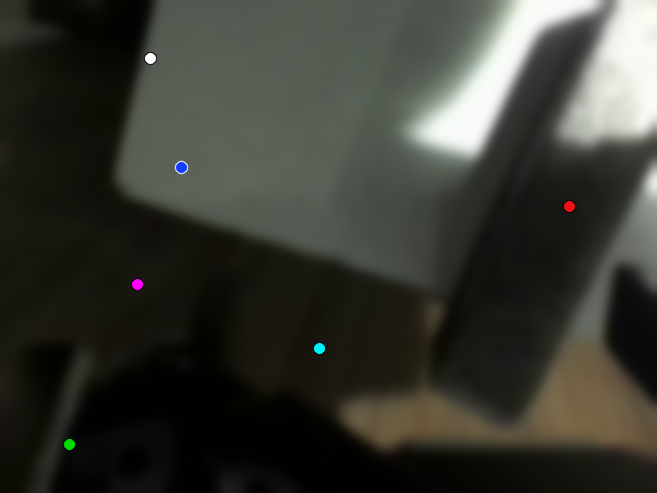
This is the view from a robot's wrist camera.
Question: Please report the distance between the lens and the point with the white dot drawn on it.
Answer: About 246 millimeters

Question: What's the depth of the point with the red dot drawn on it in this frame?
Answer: About 199 millimeters

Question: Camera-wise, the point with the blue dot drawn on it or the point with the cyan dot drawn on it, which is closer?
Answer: The point with the blue dot drawn on it

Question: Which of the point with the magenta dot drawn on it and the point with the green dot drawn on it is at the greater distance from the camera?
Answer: The point with the magenta dot drawn on it

